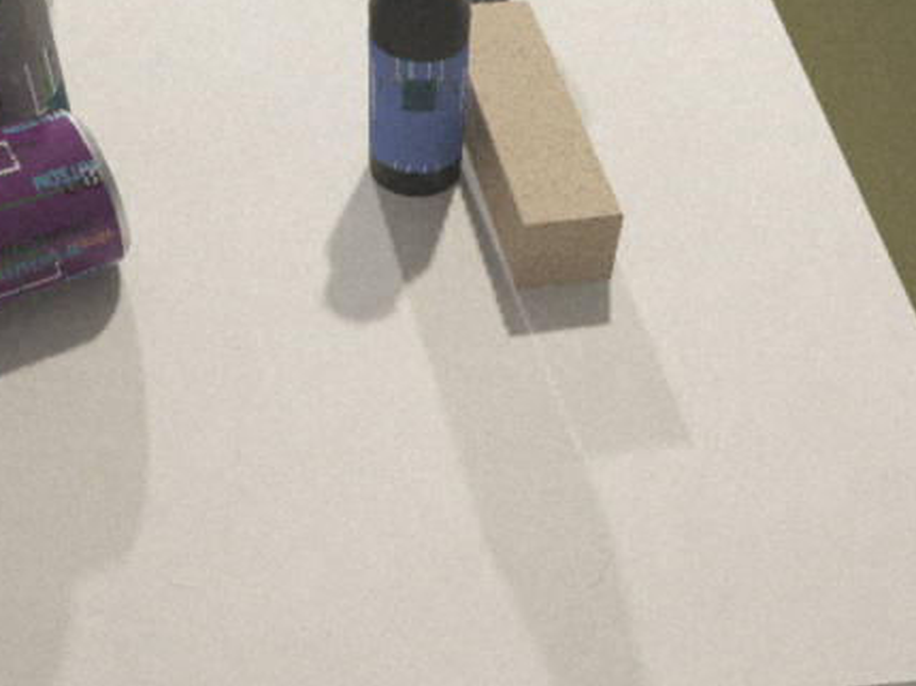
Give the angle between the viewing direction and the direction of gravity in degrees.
42
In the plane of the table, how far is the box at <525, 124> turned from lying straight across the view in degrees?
77
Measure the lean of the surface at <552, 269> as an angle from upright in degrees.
0
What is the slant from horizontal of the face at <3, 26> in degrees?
90
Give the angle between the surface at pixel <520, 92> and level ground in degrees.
0
